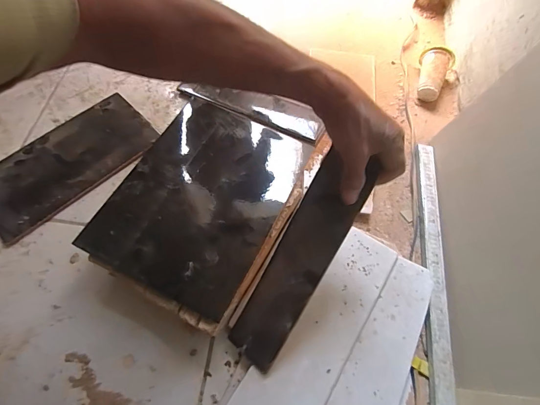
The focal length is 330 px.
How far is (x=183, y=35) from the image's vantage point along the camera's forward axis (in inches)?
10.26

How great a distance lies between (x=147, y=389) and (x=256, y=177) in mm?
325

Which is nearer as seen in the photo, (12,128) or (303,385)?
(303,385)

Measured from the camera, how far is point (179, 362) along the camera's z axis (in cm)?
45.7

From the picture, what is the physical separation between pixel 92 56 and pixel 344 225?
0.299 m

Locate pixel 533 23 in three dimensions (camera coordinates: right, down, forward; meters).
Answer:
(0.404, -0.274, 0.506)

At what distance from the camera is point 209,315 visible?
1.347 ft

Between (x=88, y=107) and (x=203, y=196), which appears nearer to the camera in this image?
(x=203, y=196)

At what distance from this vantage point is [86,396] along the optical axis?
436mm

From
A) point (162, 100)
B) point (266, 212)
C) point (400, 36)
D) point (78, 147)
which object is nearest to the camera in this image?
point (266, 212)

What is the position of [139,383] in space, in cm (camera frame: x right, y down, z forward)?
(-17.5, 24.2, 44.3)

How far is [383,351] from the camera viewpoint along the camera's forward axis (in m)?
0.456

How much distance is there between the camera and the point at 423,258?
52.6cm

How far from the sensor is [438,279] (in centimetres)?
51.1

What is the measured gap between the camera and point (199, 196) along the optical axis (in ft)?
1.588

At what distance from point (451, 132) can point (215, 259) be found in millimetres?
459

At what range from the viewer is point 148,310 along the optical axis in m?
0.487

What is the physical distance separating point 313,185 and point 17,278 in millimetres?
460

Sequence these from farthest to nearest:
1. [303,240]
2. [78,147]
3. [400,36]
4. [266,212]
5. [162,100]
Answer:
[400,36] > [162,100] > [78,147] > [266,212] > [303,240]

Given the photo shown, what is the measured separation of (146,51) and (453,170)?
51.3 centimetres

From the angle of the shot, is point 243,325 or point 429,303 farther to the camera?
point 429,303

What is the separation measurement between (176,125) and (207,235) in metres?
0.198

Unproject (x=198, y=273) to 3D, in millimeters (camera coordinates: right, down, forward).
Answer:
(-92, 92, 427)
